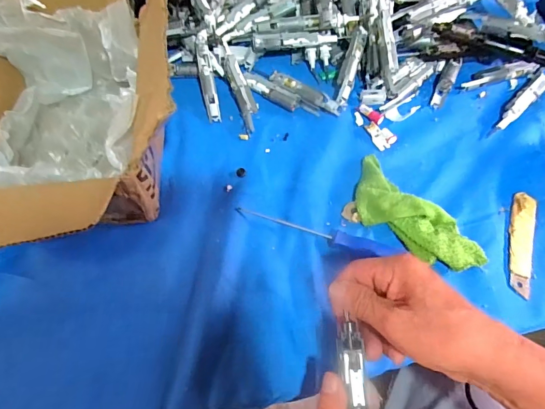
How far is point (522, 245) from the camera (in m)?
0.376
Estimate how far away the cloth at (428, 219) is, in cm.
38.7
